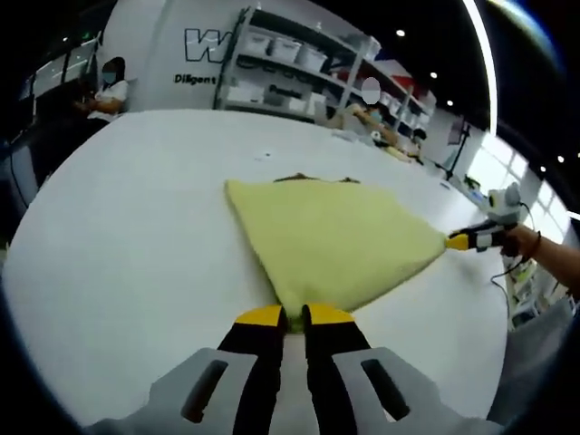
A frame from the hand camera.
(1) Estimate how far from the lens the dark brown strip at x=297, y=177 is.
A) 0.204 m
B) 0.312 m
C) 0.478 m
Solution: B
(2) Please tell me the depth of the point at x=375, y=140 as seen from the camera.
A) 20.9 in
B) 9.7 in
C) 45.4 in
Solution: C
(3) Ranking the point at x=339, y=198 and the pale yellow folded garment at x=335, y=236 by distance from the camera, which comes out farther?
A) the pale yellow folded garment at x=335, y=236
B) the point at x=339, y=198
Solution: B
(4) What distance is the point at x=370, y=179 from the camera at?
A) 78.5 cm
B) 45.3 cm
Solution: B
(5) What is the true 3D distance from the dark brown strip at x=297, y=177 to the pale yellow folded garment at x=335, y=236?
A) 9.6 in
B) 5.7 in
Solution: B
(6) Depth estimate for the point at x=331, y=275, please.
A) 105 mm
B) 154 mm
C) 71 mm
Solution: B
